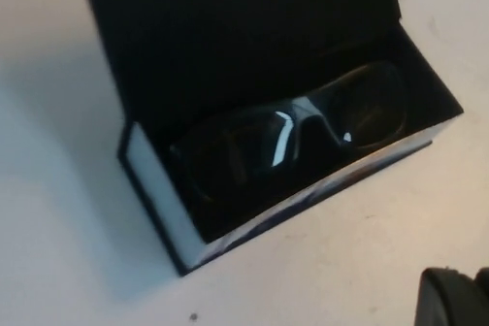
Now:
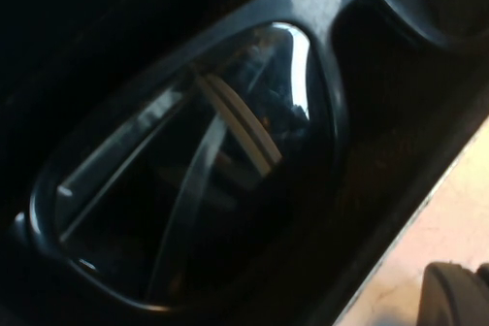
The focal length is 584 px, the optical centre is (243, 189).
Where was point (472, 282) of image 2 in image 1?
on the gripper
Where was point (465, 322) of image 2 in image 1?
on the gripper
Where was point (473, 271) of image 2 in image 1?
on the gripper
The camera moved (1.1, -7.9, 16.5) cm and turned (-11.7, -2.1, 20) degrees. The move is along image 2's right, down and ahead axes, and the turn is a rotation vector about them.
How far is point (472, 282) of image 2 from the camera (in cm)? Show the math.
In image 1: it moves with the camera, so can't triangulate
Estimated depth ≈ 10.1 cm
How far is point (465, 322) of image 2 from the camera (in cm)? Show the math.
In image 1: it moves with the camera, so can't triangulate
Estimated depth ≈ 8.8 cm
